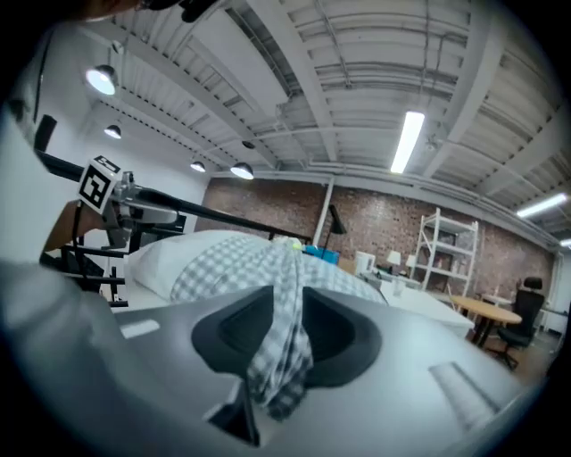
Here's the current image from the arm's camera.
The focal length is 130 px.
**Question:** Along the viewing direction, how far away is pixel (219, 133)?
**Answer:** About 3.171 metres.

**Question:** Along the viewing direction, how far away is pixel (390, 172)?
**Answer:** About 2.129 metres.

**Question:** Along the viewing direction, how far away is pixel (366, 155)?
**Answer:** About 2.479 metres.

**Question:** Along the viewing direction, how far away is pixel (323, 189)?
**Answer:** About 3.247 metres.

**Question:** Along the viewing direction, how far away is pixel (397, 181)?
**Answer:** About 2.401 metres.

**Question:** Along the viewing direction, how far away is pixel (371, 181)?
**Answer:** About 2.692 metres.

